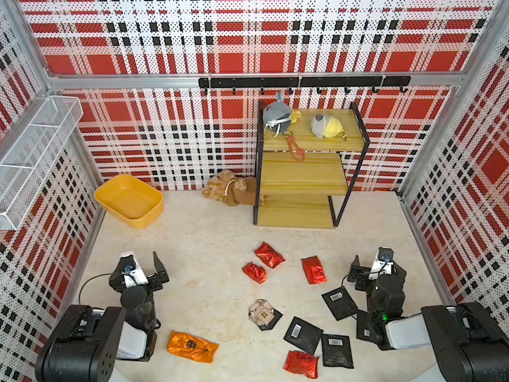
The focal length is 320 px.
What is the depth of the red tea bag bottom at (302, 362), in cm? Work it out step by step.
Actual span ≈ 8.2 cm
Edges: (287, 358), (318, 367)
Apparent span = √((318 - 287)² + (367 - 358)²) = 32 px
Depth = focal length × actual span / apparent span = 320 × 8.2 / 32 = 82.0 cm
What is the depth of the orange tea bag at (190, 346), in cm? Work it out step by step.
Actual span ≈ 13.7 cm
Edges: (167, 338), (214, 353)
Apparent span = √((214 - 167)² + (353 - 338)²) = 49 px
Depth = focal length × actual span / apparent span = 320 × 13.7 / 49 = 89.5 cm
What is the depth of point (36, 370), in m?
0.454
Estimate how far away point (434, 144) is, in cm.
106.1
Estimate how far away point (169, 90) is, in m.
0.965
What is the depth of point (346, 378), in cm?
82.5
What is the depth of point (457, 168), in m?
0.988
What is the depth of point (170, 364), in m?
0.853
